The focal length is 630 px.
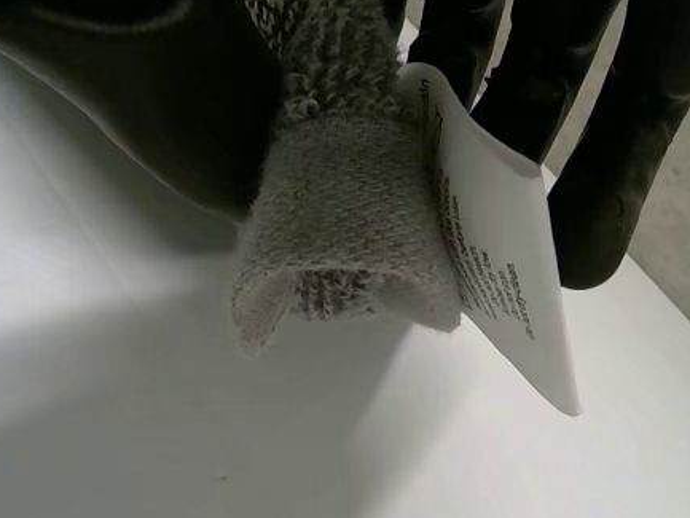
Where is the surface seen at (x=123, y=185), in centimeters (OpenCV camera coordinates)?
(-7.3, -2.4, 21.2)

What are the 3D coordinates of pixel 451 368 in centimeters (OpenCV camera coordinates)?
(4.4, 4.6, 25.7)

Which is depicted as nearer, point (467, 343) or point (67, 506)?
point (67, 506)

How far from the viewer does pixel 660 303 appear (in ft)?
1.845

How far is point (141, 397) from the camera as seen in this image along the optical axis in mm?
160

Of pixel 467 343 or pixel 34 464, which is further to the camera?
pixel 467 343

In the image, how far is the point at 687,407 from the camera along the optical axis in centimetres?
40.6

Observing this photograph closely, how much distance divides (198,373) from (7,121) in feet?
0.326

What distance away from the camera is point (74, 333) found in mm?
162

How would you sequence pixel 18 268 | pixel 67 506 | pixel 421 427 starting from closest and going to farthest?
pixel 67 506
pixel 18 268
pixel 421 427

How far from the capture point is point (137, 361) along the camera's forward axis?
16.8cm

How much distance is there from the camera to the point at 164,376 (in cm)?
16.9

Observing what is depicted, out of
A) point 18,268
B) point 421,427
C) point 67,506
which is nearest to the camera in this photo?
point 67,506

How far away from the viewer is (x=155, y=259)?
0.198 meters

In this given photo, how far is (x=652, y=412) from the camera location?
35.9cm

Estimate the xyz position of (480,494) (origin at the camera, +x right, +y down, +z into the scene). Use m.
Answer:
(0.047, 0.082, 0.212)

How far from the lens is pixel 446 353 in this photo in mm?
262

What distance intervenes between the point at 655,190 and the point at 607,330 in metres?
0.246

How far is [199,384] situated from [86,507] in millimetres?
47

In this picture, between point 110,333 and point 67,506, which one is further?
point 110,333

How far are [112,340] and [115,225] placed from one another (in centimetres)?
4.5

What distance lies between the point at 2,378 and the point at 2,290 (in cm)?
2.6

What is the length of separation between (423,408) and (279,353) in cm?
6.0
